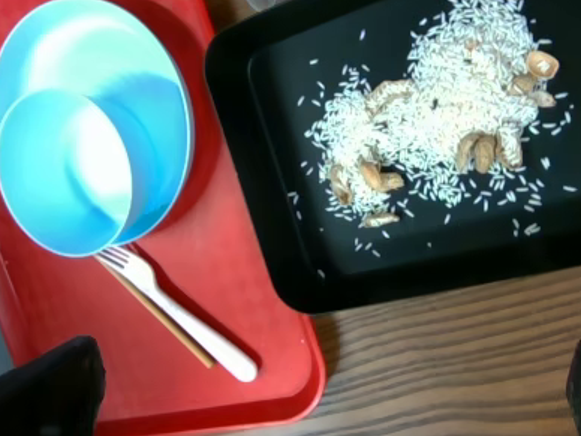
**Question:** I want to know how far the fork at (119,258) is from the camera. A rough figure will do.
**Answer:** around 39 cm

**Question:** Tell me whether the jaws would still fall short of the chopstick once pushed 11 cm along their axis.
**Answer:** yep

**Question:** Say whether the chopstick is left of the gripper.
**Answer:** yep

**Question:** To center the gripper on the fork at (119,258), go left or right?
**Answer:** left

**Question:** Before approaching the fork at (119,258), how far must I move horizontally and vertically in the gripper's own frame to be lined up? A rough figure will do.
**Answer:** left by 18 cm, then down by 15 cm

